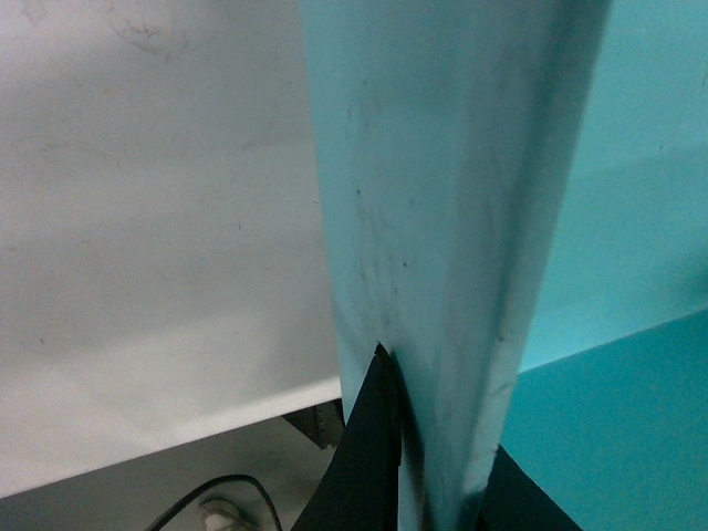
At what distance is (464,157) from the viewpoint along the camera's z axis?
5.2 cm

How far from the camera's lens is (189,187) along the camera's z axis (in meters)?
0.206

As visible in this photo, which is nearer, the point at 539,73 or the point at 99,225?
the point at 539,73

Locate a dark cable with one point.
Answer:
[233, 479]

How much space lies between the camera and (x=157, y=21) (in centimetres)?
17.0

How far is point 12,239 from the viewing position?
19.6cm

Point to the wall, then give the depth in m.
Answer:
(443, 221), 0.057 m

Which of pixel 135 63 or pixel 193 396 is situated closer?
pixel 135 63

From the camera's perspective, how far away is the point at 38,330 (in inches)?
8.67

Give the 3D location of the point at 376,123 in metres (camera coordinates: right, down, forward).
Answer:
(0.002, -0.025, 0.073)

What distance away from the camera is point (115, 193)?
198mm

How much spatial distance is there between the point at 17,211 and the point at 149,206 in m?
0.053

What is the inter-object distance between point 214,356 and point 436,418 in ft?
0.689

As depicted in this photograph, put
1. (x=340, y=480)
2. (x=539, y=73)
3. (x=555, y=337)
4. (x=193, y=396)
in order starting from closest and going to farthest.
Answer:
1. (x=539, y=73)
2. (x=340, y=480)
3. (x=555, y=337)
4. (x=193, y=396)

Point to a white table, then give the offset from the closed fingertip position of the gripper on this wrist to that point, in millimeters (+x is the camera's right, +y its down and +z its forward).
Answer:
(144, 221), offset (-111, -48, 108)

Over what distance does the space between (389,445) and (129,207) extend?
0.597 ft

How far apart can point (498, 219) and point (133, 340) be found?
237mm

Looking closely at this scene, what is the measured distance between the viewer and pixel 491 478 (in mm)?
65

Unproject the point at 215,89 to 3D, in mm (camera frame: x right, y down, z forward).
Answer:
(-63, -79, 188)

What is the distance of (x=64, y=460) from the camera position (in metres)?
0.264
